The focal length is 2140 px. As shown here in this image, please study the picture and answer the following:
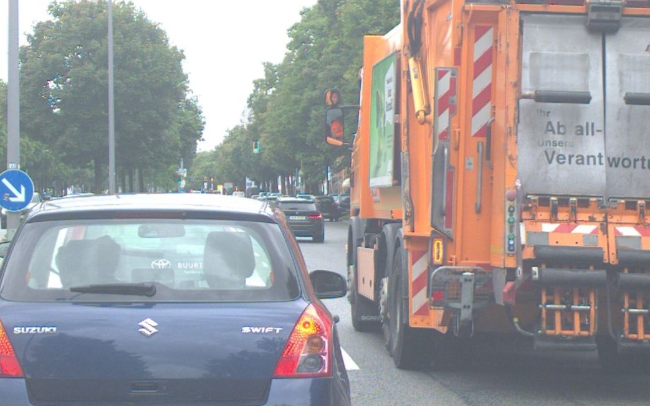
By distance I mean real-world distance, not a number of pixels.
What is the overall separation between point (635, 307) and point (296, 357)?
778 cm

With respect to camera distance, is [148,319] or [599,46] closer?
[148,319]

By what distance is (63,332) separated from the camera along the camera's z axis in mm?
8659

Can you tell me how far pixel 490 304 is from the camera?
51.5 feet

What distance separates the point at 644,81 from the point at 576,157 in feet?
2.43

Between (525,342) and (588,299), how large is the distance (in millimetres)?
2324

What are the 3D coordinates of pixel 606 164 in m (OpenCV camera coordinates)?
(2.04, -0.27, 15.57)

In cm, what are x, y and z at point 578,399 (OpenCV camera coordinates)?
(187, 145, 1588)

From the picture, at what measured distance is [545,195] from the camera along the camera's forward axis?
15038 millimetres

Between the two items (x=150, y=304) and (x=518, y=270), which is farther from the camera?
(x=518, y=270)

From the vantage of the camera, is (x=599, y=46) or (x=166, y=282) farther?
(x=599, y=46)

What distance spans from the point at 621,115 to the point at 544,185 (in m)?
0.94

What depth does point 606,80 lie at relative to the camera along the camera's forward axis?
1565cm

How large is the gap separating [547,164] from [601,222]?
0.57 metres

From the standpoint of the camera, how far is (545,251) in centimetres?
1499

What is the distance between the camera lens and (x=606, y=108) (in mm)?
15590

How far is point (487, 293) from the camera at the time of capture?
15603 mm

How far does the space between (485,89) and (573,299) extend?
1.73 meters

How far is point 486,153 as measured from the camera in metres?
15.8

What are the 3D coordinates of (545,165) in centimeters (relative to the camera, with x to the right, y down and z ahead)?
(155, -26, 1509)

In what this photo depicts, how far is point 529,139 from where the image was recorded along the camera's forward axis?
15553 mm
